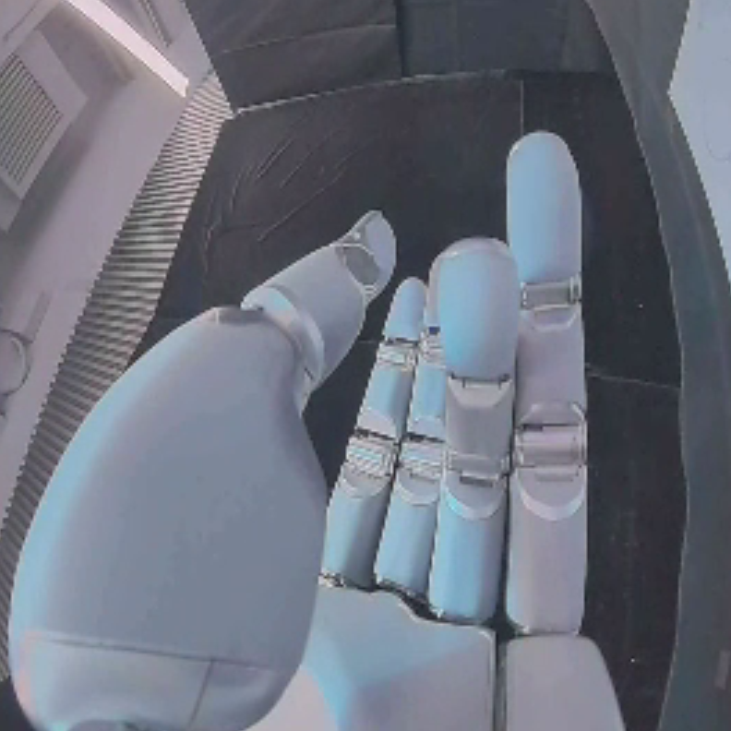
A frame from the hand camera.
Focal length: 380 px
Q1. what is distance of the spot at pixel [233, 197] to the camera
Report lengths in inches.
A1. That's 45.3 inches.

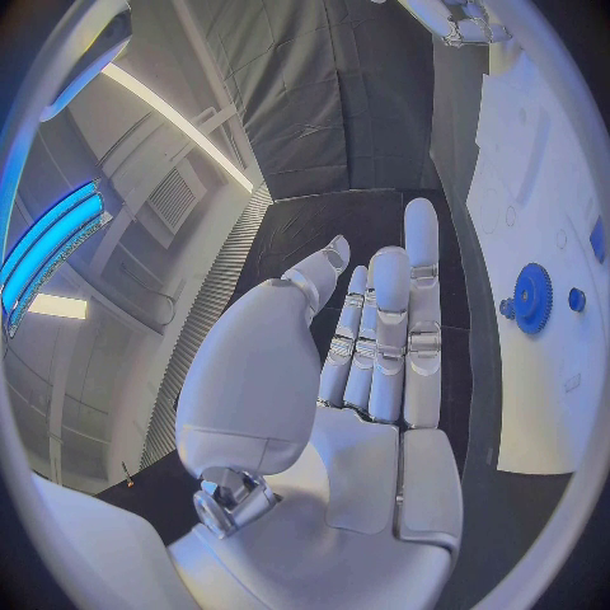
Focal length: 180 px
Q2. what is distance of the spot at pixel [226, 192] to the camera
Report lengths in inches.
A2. That's 79.6 inches.

